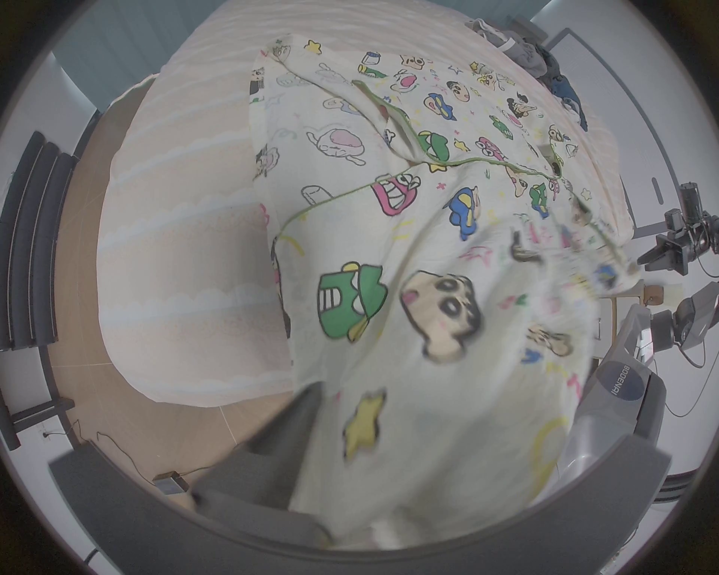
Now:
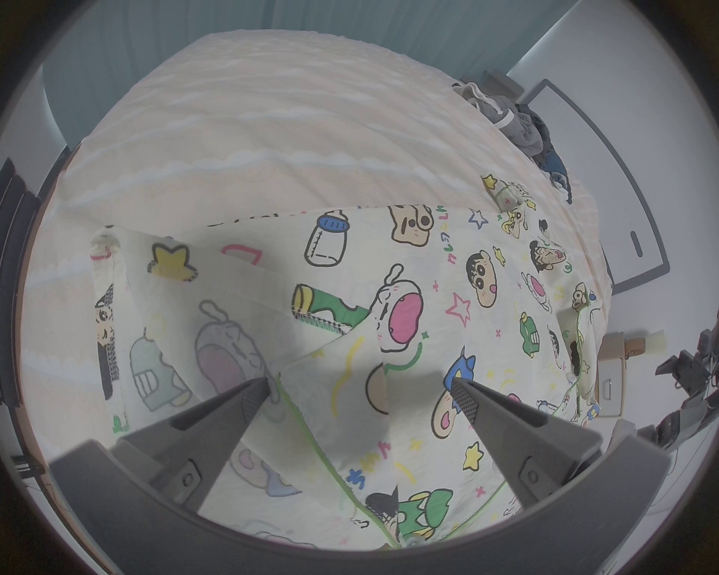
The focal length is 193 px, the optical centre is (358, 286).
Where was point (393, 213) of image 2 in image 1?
[402, 56]
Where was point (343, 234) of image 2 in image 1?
[378, 59]
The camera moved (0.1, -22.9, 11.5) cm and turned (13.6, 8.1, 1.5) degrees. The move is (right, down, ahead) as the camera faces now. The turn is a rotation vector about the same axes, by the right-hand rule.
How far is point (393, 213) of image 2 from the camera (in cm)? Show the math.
Match in image 1: (402, 56)
Lens distortion: too large to triangulate
Estimated depth ≈ 13.4 cm
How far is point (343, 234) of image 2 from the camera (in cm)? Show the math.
Match in image 1: (378, 59)
Lens distortion: too large to triangulate
Estimated depth ≈ 11.8 cm
